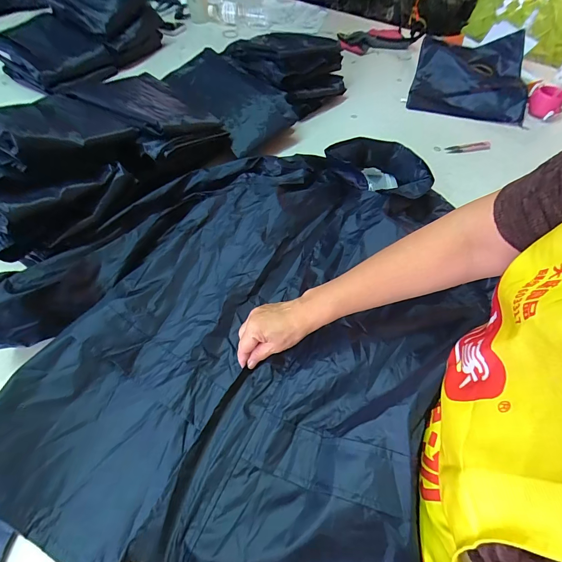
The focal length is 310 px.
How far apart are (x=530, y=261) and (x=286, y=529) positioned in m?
0.345

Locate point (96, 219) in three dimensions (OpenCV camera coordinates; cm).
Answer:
(-28.8, -9.6, 47.9)

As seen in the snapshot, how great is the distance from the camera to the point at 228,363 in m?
0.434

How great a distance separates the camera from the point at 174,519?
1.093 feet

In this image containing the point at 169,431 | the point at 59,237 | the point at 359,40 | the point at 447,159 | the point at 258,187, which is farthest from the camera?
the point at 359,40

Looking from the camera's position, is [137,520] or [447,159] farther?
[447,159]

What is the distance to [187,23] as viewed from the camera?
1.150 metres

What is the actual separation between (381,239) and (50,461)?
53.4cm

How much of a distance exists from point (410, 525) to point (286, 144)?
2.329 ft

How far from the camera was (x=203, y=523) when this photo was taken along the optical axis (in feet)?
1.107

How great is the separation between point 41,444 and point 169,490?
16.2 centimetres

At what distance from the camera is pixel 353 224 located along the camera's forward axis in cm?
56.2

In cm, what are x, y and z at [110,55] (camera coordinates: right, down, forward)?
(-45.4, -59.9, 81.4)

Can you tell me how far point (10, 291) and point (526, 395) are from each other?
1.756 feet

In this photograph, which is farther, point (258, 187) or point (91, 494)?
point (258, 187)

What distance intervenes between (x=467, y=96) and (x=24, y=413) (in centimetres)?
115.4

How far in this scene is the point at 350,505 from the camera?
1.021ft

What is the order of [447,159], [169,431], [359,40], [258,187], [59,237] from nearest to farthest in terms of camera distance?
[169,431], [59,237], [258,187], [447,159], [359,40]

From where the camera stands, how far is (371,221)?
543 millimetres

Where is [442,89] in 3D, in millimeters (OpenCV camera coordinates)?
(458, -543, 865)

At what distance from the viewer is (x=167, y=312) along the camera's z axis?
457mm

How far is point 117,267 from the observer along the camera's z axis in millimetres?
474
